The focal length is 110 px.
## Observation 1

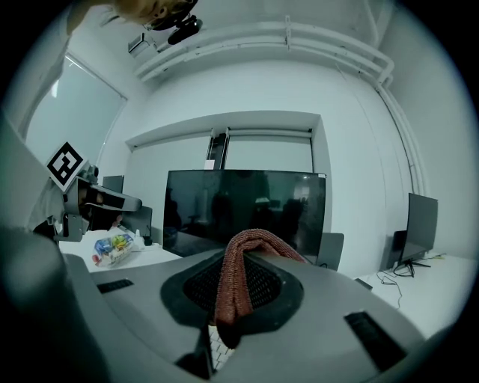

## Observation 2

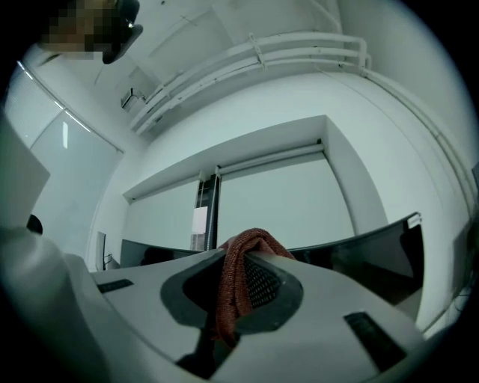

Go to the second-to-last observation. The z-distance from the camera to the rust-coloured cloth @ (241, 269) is 8.7 cm.
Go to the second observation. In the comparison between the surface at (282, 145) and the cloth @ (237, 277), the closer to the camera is the cloth @ (237, 277).
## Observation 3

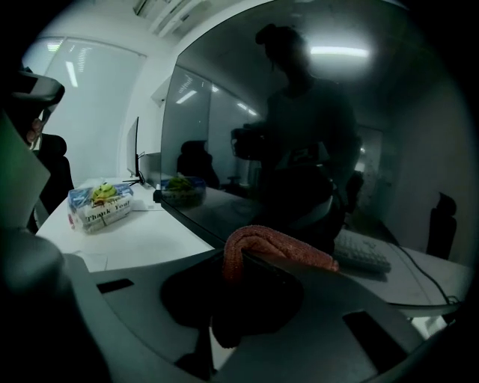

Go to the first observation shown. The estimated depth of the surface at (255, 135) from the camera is 89.3 cm.
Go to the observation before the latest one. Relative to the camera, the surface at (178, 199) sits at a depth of 81.7 cm.
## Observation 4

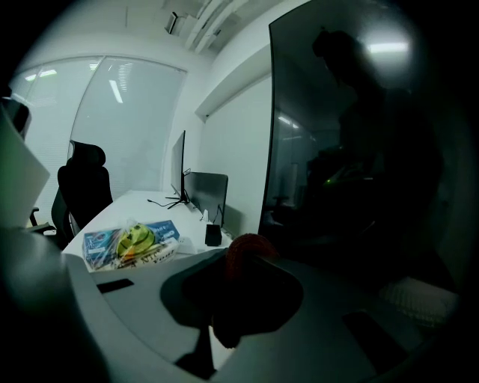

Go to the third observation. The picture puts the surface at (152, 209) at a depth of 38.7 cm.
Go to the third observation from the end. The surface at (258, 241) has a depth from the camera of 10.1 cm.
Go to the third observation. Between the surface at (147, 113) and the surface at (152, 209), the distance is 140.9 cm.
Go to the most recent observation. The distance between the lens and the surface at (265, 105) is 55.7 cm.
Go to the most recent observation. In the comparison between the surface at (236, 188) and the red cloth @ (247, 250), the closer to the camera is the red cloth @ (247, 250).
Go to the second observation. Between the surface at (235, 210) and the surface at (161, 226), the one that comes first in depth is the surface at (235, 210).
